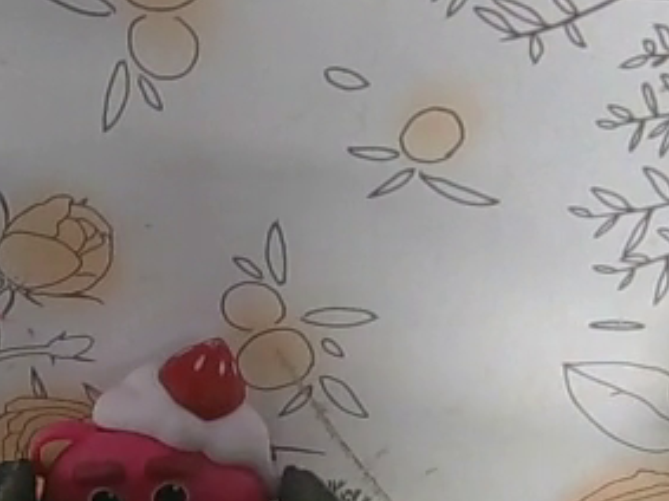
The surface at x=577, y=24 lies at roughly 13.2 cm from the camera.
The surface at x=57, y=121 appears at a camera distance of 13.1 cm.
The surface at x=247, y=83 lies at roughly 13.2 cm from the camera.
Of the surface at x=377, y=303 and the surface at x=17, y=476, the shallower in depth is the surface at x=17, y=476.
